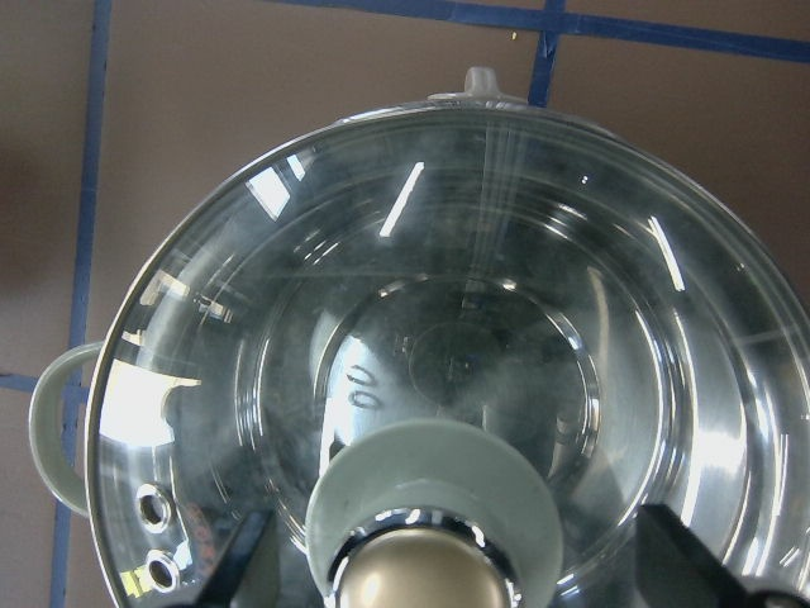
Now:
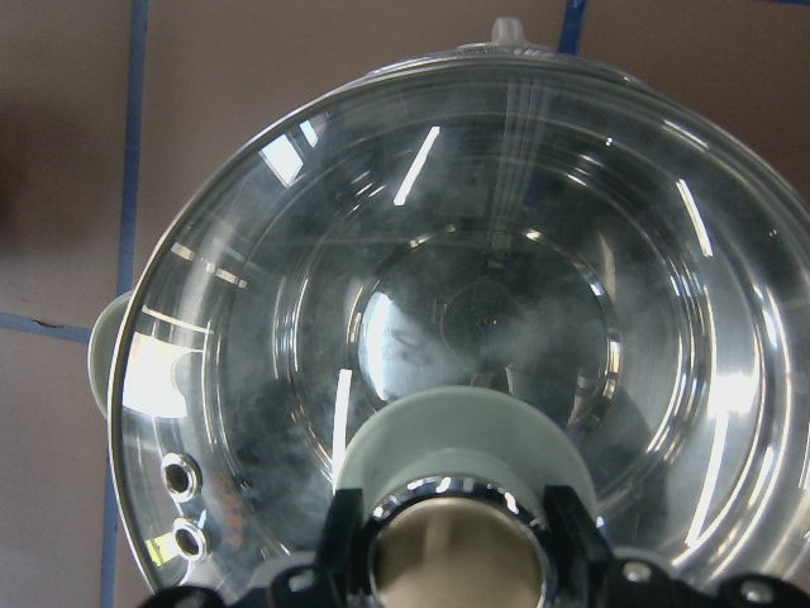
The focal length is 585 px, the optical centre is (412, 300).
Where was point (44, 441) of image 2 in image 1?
out of view
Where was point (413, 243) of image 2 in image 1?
[382, 293]
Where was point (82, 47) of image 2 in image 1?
[39, 85]
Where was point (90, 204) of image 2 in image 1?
[43, 247]
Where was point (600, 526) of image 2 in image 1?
[574, 593]
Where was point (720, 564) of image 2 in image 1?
out of view
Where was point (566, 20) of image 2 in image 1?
[536, 70]
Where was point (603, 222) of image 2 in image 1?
[574, 278]
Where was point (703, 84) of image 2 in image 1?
[672, 135]
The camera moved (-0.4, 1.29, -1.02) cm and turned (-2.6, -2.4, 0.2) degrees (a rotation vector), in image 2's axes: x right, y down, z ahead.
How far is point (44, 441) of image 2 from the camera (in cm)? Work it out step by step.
Match in image 1: out of view, so can't triangulate
Depth by eye ≈ 38.6 cm
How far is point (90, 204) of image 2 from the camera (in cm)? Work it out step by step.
Match in image 1: (43, 247)
Lens distortion: small
With the camera's turn undone = (43, 247) rotated by (2.6, 2.4, -0.2) degrees = (74, 223)
Shift in y = 223 - 204 = 19 px
Pixels from centre = 223 - 300 = -77 px
Depth = (focal length · move down - pixels from centre · move ahead) / shift = (585 · 1.29 - (-77) · (-1.02)) / 19 = (754.65 - 78.54) / 19 = 676.11 / 19 = 35.6 cm
